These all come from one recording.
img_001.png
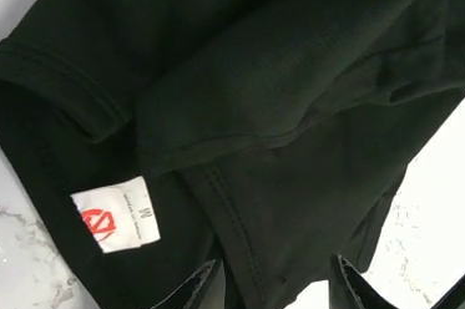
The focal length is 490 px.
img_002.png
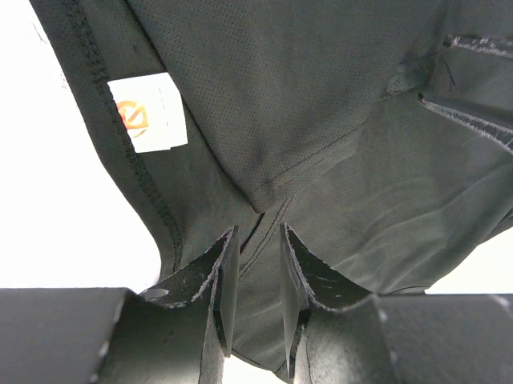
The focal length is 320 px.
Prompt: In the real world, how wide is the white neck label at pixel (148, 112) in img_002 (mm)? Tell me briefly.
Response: Somewhere near 25 millimeters.

